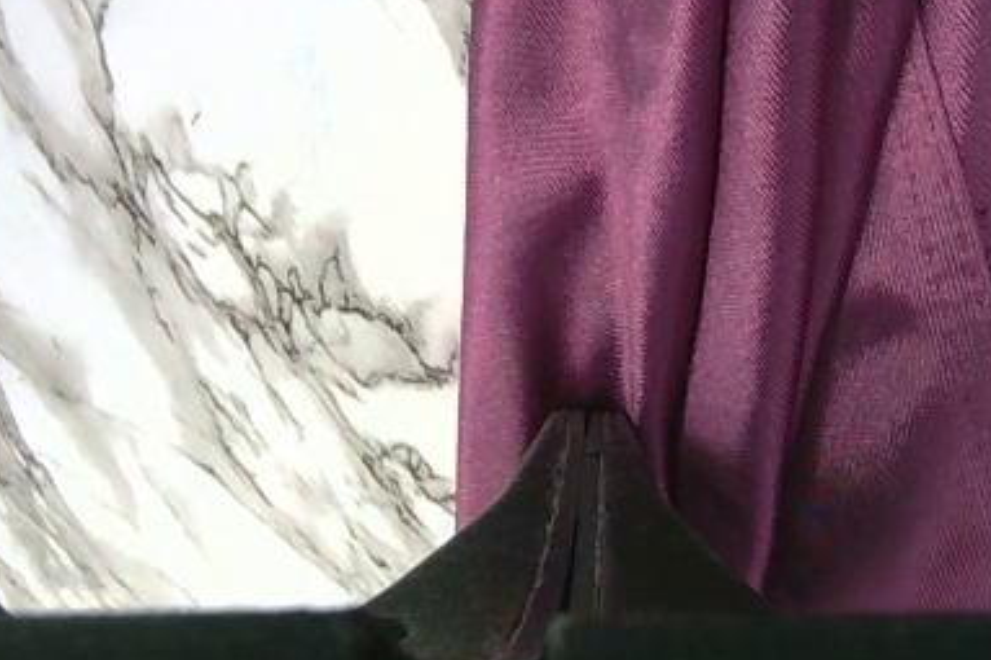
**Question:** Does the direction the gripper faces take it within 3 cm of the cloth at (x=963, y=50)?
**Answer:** no

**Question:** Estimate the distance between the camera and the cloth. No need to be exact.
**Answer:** approx. 11 cm

